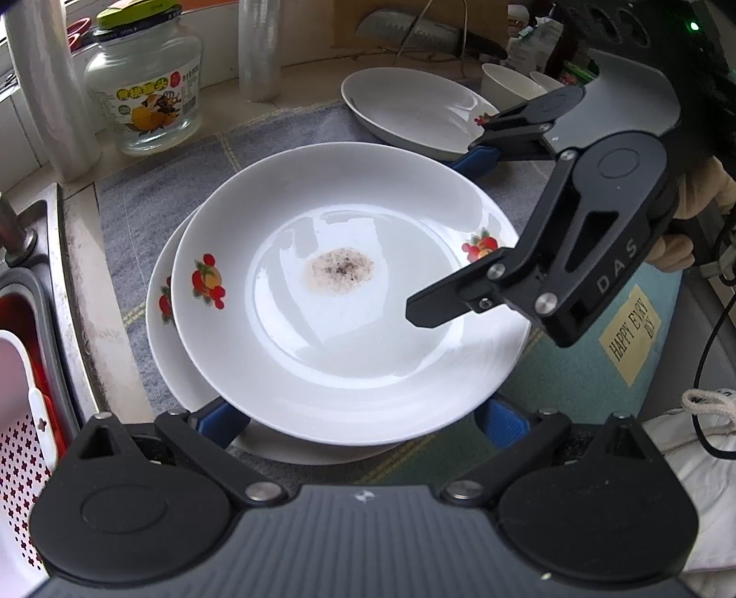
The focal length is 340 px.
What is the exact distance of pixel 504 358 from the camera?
131mm

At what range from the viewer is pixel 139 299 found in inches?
7.13

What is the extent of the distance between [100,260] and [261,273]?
0.454 feet

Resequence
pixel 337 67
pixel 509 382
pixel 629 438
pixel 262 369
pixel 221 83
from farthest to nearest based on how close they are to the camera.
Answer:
pixel 337 67 > pixel 221 83 > pixel 509 382 > pixel 262 369 > pixel 629 438

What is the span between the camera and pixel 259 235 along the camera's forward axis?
0.18m

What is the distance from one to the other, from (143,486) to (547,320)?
10.4 centimetres

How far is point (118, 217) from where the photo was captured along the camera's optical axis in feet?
0.68

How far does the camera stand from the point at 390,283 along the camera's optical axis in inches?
7.03

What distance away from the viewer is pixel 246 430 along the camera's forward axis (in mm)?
130

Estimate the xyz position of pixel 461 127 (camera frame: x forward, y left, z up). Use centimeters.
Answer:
(33.1, -10.7, 20.1)

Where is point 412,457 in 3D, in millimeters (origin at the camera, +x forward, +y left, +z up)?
(167, -25, -78)

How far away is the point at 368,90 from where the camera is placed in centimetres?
31.3

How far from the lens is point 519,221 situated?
27.5 cm

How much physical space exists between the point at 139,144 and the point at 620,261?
1.140 ft

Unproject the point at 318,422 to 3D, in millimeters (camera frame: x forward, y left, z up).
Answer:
(118, 17, -41)

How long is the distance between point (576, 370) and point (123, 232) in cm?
34.8

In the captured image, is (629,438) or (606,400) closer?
(629,438)

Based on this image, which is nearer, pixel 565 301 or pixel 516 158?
pixel 565 301

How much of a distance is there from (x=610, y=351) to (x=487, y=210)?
0.17 m

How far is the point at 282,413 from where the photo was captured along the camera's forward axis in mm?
118

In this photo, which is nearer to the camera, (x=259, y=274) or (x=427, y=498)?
(x=427, y=498)

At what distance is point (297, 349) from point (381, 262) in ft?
0.22

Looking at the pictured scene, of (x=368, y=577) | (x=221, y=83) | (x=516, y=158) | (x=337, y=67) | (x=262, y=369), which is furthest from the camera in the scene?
(x=337, y=67)
